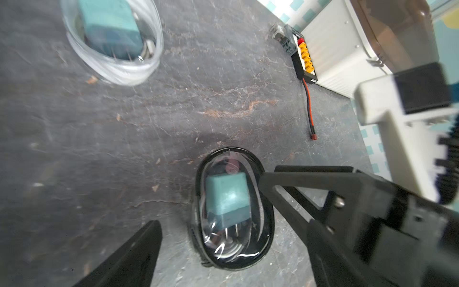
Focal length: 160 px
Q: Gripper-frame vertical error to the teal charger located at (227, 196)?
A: down by 2.5 cm
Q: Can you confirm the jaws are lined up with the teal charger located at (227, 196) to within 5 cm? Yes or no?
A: yes
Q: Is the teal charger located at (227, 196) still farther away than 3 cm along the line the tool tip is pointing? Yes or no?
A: yes
